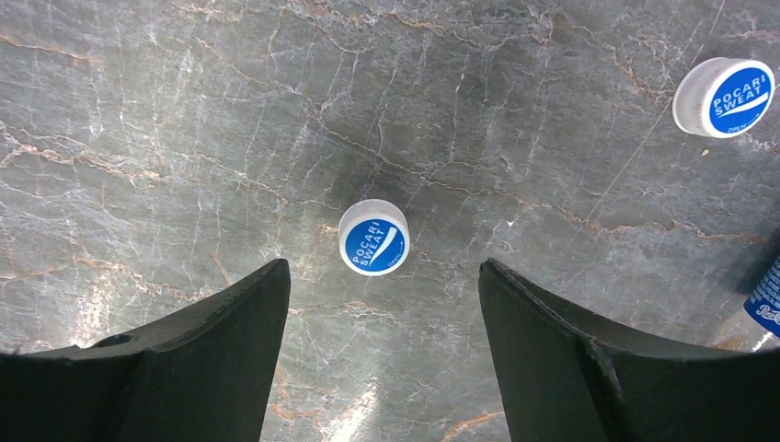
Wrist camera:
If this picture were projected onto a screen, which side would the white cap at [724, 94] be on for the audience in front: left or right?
right

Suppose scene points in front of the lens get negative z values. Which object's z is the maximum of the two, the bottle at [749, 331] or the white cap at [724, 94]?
the white cap

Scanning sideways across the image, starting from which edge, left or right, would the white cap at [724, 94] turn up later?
left

